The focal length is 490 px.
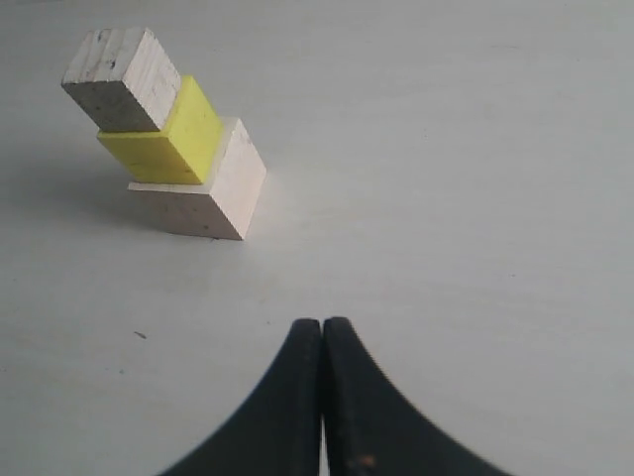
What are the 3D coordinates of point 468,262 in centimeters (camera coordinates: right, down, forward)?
(12.2, 3.4, 39.3)

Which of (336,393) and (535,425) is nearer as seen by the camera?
(336,393)

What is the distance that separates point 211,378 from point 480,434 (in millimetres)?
205

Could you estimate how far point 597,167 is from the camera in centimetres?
40.9

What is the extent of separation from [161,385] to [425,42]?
42.9 cm

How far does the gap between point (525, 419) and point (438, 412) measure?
5.6 centimetres

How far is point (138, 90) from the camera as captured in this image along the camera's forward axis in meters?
0.318

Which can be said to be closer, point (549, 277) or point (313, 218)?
point (549, 277)

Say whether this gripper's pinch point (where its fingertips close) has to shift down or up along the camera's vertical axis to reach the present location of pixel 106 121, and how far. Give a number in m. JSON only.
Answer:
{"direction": "up", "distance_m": 0.103}

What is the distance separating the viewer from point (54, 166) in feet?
1.873

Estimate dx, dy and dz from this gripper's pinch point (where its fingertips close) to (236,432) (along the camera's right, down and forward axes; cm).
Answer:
(-1.3, -0.3, -5.0)

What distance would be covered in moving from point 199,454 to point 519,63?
509mm

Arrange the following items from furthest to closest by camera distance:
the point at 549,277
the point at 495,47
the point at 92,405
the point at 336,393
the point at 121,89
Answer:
the point at 495,47, the point at 92,405, the point at 549,277, the point at 121,89, the point at 336,393

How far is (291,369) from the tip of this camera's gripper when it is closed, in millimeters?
31

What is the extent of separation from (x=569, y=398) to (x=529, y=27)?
14.50 inches

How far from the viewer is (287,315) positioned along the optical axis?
0.406 meters

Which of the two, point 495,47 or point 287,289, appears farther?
point 495,47

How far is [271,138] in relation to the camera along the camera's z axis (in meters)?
0.514

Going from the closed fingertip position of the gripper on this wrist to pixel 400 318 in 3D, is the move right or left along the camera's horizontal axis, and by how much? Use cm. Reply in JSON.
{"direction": "right", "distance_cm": 6.5}

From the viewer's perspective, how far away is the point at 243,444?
0.067 metres

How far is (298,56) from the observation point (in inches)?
22.45

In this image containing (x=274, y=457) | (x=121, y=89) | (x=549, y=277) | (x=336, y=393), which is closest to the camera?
(x=274, y=457)

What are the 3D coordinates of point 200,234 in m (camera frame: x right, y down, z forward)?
(-0.109, 0.014, 0.463)

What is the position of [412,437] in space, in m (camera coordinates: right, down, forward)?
(0.014, 0.030, 0.069)

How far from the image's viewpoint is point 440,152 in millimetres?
454

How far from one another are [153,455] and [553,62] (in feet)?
1.620

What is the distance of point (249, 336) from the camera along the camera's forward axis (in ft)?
1.325
